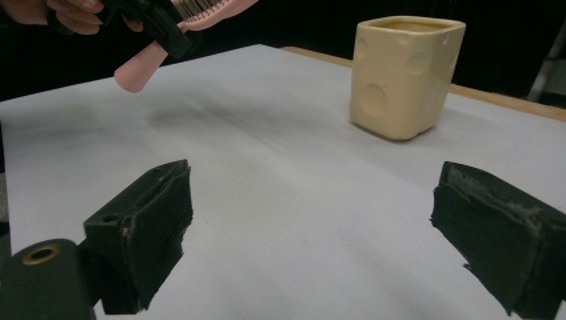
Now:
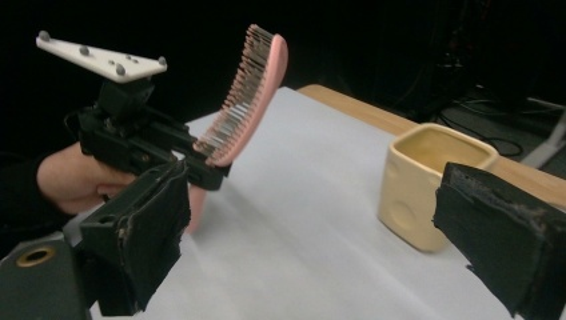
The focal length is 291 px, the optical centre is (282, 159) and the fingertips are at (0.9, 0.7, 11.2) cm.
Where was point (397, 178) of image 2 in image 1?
[366, 57]
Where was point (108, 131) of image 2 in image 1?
out of view
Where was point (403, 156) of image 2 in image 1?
[373, 28]
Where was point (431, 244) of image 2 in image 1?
[404, 129]
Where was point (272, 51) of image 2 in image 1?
out of view
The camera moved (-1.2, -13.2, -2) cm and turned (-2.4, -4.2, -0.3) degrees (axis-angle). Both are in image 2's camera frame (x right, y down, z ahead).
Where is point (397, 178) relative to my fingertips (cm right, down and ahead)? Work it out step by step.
In image 1: (366, 57)
Lens distortion: small
With the camera's turn undone = (366, 57) rotated by (2.4, 4.2, 0.3) degrees = (392, 41)
Parallax in y = 41 - 178 = -137 px
Pixels from centre = 41 - 159 = -118 px
Depth = (focal length * move down - pixels from centre * move ahead) / parallax = (291 * (-13.2) - (-118) * (-2)) / (-137) = (-3841.2 - 236) / (-137) = -4077.2 / (-137) = 29.8 cm
Right of the camera = (x - centre x) * depth / focal length = (397 - 282) * 29.8 / 291 = 11.8 cm
Down from the camera = (y - centre y) * depth / focal length = (178 - 159) * 29.8 / 291 = 1.9 cm
Offset = (right, down, depth) - fingertips = (11.8, 1.9, 29.8) - (0.9, 0.7, 11.2) = (10.9, 1.2, 18.6) cm
Between the fingers? no
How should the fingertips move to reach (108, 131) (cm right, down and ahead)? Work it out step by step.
In image 1: out of view, so can't triangulate
Estimated depth ≈ 24.5 cm
Right of the camera = (x - centre x) * depth / focal length = (108 - 282) * 24.5 / 291 = -14.6 cm
Down from the camera = (y - centre y) * depth / focal length = (131 - 159) * 24.5 / 291 = -2.4 cm
Offset = (right, down, depth) - fingertips = (-14.6, -2.4, 24.5) - (0.9, 0.7, 11.2) = (-15.5, -3.1, 13.3) cm
Between the fingers? no
